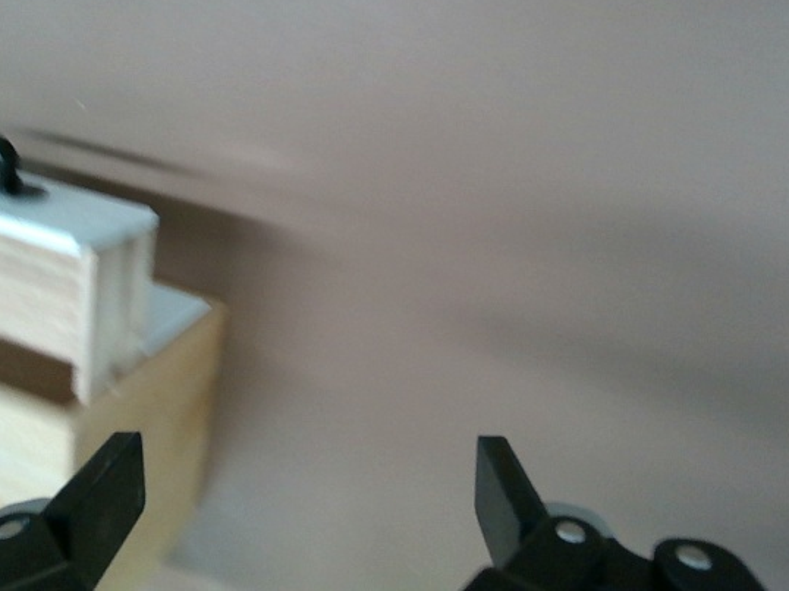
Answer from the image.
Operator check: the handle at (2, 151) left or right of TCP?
left
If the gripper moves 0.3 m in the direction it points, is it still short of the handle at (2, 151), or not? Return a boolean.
False
